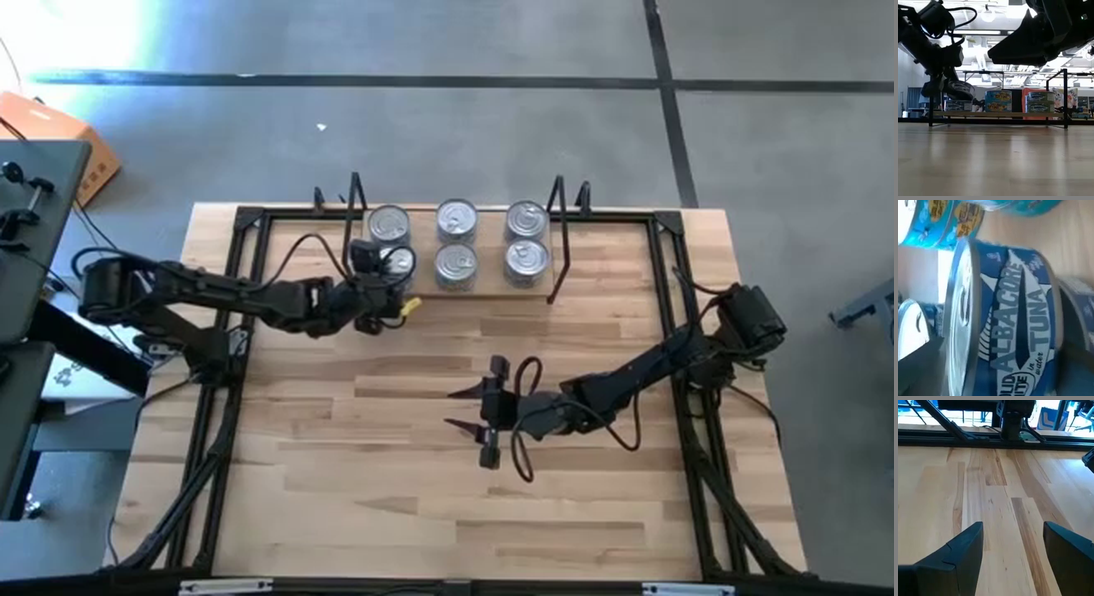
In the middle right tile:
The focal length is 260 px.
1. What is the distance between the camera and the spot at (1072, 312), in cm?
12.2 centimetres.
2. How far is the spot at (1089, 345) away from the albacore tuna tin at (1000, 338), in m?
0.054 metres.
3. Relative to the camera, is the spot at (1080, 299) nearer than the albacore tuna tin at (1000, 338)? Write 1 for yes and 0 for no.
0
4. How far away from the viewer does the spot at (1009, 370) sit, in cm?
8.5 centimetres.
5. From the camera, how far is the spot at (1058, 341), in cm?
9.3 centimetres.
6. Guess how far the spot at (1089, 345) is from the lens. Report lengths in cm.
11.9 centimetres.
